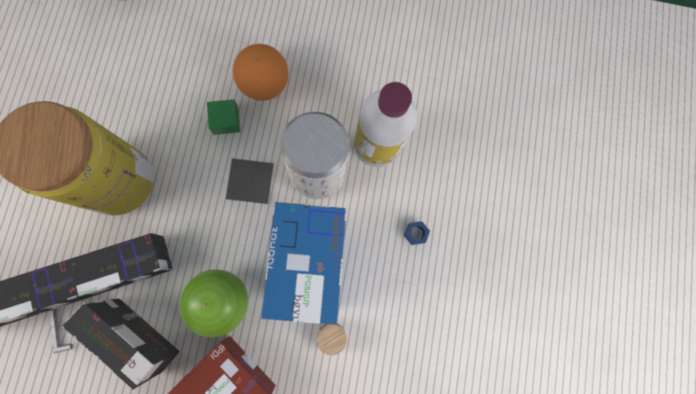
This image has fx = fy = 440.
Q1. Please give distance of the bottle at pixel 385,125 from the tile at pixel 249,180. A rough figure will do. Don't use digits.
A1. eight inches

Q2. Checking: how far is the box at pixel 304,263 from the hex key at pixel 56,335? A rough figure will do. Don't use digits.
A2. thirteen inches

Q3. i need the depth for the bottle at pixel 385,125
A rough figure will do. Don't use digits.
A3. sixteen inches

